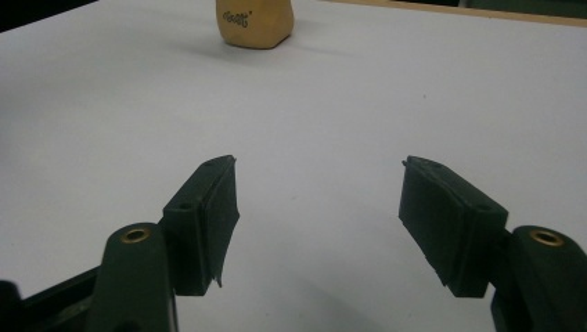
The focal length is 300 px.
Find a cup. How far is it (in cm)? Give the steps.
Position in the image: (255, 22)
Endpoints: (218, 24), (292, 24)
Size in the image = 292 - 218 = 74 px
Physical size ~ 8.1 cm
Distance from the camera = focal length * physical size / size in the image = 300 * 8.1 / 74 = 32.8 cm
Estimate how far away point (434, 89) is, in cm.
24.1
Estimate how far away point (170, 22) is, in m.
0.41
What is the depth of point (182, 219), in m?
0.07
